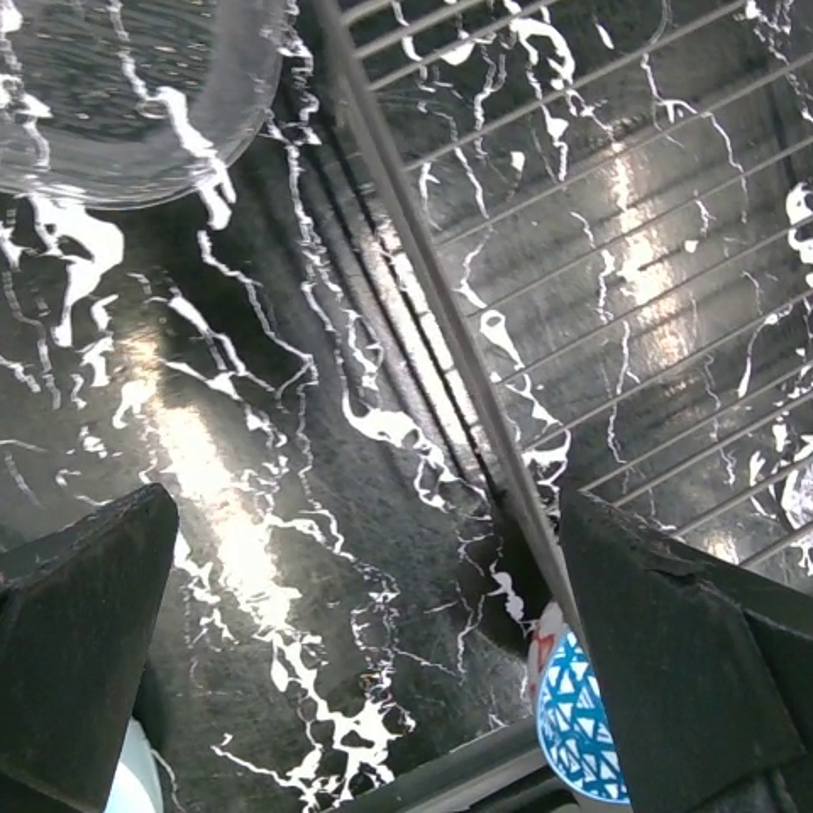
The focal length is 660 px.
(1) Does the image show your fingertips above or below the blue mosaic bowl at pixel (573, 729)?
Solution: Above.
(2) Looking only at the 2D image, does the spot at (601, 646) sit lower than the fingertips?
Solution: Yes.
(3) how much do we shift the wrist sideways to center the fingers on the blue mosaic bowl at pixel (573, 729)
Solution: Right: 81 mm.
